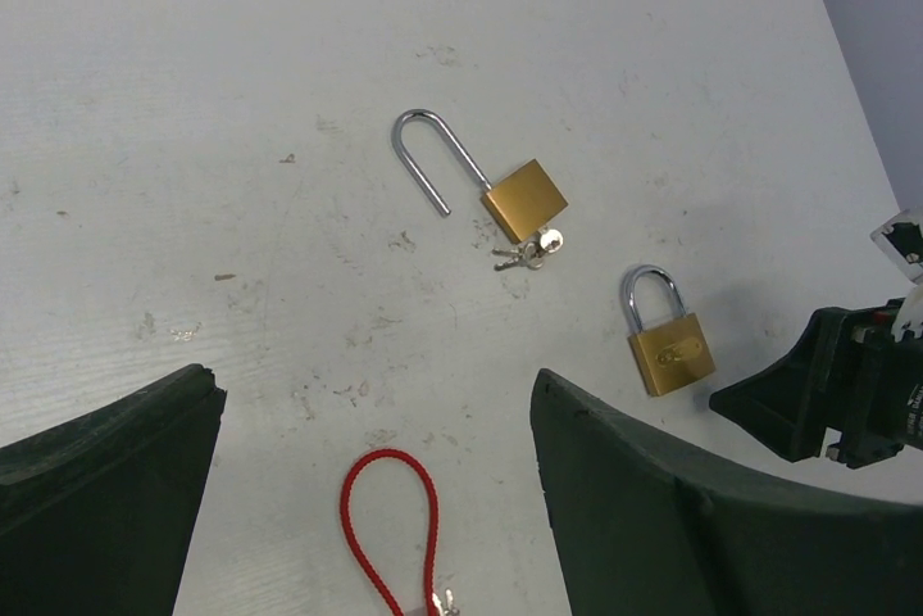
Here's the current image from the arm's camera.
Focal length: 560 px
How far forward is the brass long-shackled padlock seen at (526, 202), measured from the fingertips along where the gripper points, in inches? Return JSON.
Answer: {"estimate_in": 9.7}
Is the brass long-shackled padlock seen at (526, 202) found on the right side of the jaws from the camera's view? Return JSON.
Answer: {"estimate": true}
